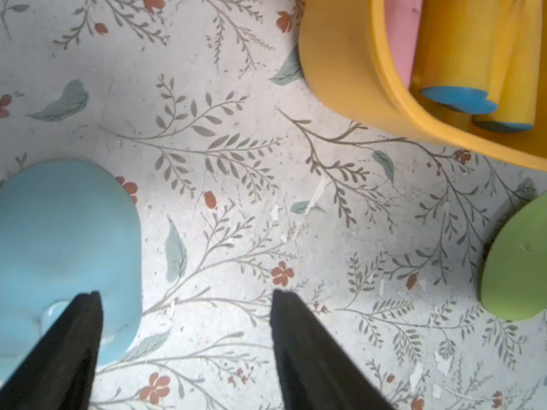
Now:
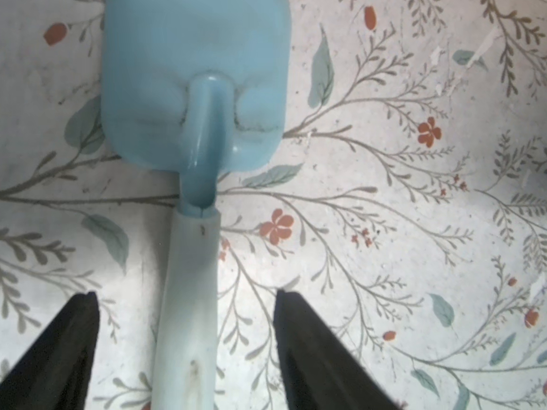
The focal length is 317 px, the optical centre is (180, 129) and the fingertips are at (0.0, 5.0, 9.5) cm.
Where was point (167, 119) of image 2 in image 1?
[25, 348]
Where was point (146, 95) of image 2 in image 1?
[7, 332]
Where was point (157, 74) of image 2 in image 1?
[15, 314]
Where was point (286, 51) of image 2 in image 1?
[133, 253]
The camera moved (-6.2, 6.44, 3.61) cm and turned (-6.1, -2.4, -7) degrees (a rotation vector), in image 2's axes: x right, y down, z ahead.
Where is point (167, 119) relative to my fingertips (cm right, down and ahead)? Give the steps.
Same point in image 1: (25, 348)
Lens distortion: small, but non-square pixels can throw off triangulation
Depth ≈ 10.6 cm
Right of the camera = (x − centre x) × depth / focal length = (167 − 180) × 10.6 / 317 = -0.4 cm
Down from the camera = (y − centre y) × depth / focal length = (119 − 129) × 10.6 / 317 = -0.3 cm
From the fingertips = (right, down, depth) − fingertips = (-0.4, -0.3, 10.6) − (0.0, 5.0, 9.5) = (-0.4, -5.3, 1.1) cm
If I closed now, would that point be between the fingertips? no
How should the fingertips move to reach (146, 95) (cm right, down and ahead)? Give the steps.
Same point in image 1: (7, 332)
Lens distortion: small, but non-square pixels can throw off triangulation
Depth ≈ 10.4 cm
Right of the camera = (x − centre x) × depth / focal length = (146 − 180) × 10.4 / 317 = -1.1 cm
Down from the camera = (y − centre y) × depth / focal length = (95 − 129) × 10.4 / 317 = -1.1 cm
From the fingertips = (right, down, depth) − fingertips = (-1.1, -1.1, 10.4) − (0.0, 5.0, 9.5) = (-1.1, -6.1, 0.9) cm
If I closed now, would that point be between the fingertips? no
